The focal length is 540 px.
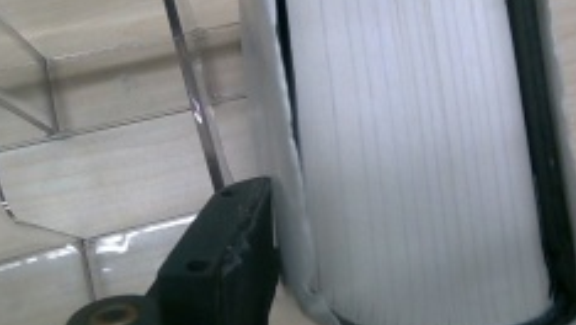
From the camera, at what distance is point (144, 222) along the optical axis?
27.7cm

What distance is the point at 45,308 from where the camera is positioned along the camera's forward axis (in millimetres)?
268

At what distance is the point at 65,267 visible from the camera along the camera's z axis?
10.70 inches

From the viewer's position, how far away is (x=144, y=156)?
284mm

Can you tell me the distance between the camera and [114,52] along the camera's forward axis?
0.293 m

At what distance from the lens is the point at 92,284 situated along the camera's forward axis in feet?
0.889

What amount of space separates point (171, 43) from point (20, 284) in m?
0.141

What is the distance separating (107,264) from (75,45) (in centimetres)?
11.4

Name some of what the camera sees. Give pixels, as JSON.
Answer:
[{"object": "book", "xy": [409, 136]}]

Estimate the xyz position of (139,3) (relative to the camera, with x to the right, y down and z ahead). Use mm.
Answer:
(-78, -84, 299)

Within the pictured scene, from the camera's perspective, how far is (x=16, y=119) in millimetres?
283

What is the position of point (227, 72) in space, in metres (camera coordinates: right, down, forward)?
(-0.031, -0.048, 0.295)

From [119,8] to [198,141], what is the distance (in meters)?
0.083

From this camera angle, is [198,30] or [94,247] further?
[198,30]

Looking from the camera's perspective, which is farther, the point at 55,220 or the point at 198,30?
the point at 198,30

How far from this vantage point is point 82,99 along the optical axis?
0.288 m

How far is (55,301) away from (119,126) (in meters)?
0.091
